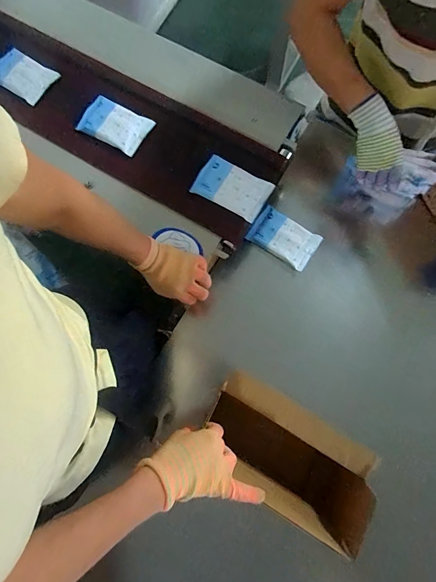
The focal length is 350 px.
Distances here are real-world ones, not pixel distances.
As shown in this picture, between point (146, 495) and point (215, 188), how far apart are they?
0.49 meters

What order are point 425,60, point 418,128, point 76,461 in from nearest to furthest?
point 76,461, point 425,60, point 418,128

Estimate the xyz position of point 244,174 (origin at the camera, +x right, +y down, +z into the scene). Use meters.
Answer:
(0.049, -0.213, 0.646)

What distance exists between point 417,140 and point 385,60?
18.2 centimetres

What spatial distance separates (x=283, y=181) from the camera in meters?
0.82

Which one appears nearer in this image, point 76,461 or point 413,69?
point 76,461

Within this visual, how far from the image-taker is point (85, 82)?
0.71 metres

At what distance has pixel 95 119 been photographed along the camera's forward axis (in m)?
0.67

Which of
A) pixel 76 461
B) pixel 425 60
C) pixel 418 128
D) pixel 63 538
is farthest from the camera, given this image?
pixel 418 128

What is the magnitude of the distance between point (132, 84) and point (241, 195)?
0.34 m

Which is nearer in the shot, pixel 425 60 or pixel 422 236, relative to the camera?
pixel 425 60

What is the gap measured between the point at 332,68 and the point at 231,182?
267 millimetres

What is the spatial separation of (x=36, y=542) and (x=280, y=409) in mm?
332

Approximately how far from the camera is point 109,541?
37.9 centimetres

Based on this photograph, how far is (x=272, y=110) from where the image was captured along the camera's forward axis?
2.349 feet

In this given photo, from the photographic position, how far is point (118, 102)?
27.46 inches

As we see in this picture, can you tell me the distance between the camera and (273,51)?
1.19 meters

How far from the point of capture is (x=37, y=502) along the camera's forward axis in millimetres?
232

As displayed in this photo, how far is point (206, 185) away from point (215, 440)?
0.43 meters

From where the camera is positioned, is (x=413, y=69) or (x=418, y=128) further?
(x=418, y=128)

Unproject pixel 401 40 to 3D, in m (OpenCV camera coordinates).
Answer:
(0.316, -0.431, 0.606)

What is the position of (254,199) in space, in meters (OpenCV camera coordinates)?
(0.066, -0.165, 0.636)

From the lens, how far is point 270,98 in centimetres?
70.7
